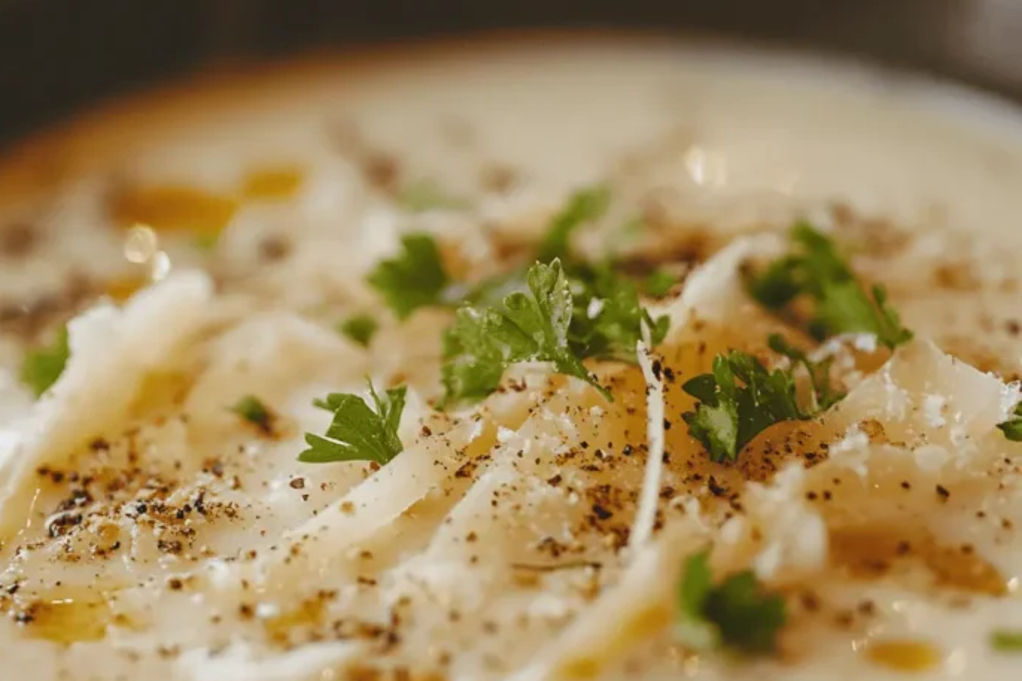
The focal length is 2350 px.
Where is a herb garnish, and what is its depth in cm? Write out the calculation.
Position in the image: (547, 330)
Edges: (443, 364), (665, 318)
Apparent size = √((665 - 443)² + (364 - 318)²) = 227 px
Real size ≈ 2.2 cm
Distance = focal length × real size / apparent size = 2350 × 2.2 / 227 = 22.8 cm
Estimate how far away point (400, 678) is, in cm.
20.0
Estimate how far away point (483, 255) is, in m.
0.265
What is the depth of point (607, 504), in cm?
21.3
